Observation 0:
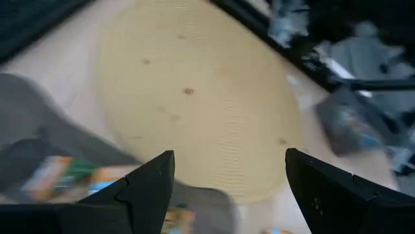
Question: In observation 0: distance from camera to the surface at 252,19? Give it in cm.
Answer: About 44.8 centimetres from the camera.

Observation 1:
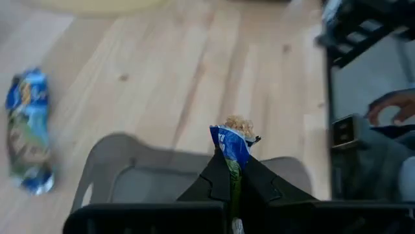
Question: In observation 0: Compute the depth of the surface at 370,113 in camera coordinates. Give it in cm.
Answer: Around 50.1 centimetres.

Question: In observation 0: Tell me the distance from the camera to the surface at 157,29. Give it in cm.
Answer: Approximately 30.8 centimetres.

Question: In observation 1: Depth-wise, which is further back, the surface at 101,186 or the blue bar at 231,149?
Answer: The more distant is the surface at 101,186.

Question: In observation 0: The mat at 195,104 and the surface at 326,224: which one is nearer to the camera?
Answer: The surface at 326,224, it seems.

